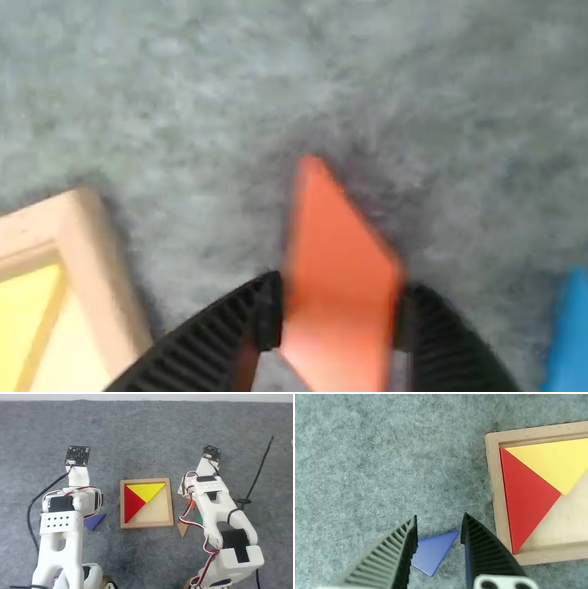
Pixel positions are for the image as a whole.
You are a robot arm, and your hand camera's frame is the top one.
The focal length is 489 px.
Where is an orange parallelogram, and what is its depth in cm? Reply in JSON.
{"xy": [335, 330], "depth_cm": 11.8}
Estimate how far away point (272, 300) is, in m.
0.113
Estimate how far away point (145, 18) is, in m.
0.121
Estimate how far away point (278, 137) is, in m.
0.120
